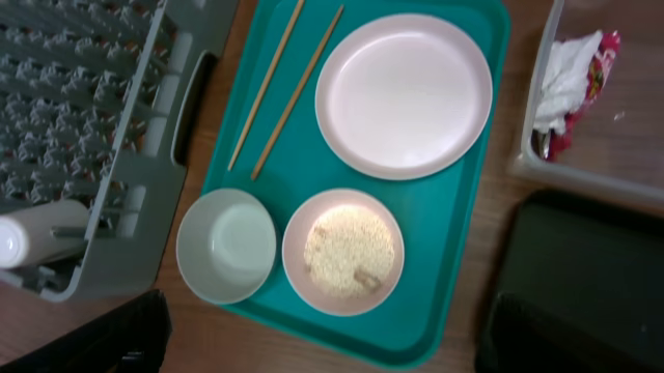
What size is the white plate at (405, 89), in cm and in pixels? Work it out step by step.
True size ~ 18.6 cm
Edge pixels: (341, 158), (466, 34)
Apparent size = sqrt((466 - 341)**2 + (158 - 34)**2) = 176 px
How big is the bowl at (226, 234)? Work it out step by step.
True size ~ 12.2 cm
Edge pixels: (226, 189), (226, 303)
Apparent size = 303 - 189 = 114 px
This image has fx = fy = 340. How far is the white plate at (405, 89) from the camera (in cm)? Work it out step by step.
Distance = focal length * true size / apparent size = 340 * 18.6 / 176 = 35.9 cm
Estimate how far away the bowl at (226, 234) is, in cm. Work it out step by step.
Distance = focal length * true size / apparent size = 340 * 12.2 / 114 = 36.4 cm
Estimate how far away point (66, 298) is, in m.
0.335
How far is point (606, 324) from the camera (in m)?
0.302
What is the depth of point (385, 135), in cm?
37.3
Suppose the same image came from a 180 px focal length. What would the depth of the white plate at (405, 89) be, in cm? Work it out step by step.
Distance = focal length * true size / apparent size = 180 * 18.6 / 176 = 19.0 cm
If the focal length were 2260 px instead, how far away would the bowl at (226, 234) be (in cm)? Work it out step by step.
Distance = focal length * true size / apparent size = 2260 * 12.2 / 114 = 241.9 cm
